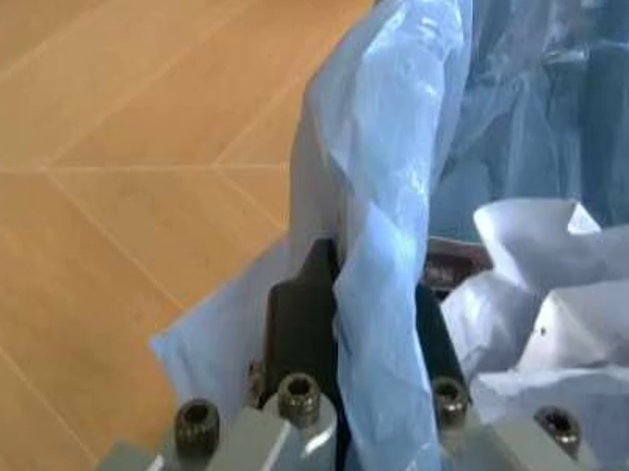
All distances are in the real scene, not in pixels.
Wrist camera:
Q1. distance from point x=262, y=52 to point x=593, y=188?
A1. 0.628 m

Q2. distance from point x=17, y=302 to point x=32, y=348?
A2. 0.045 m

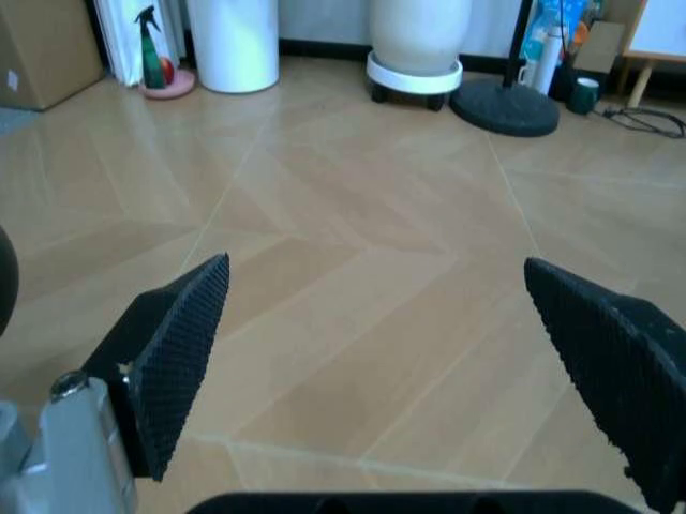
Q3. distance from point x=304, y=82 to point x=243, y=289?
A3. 1.034 m

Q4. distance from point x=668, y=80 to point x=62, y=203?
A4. 2.436 m

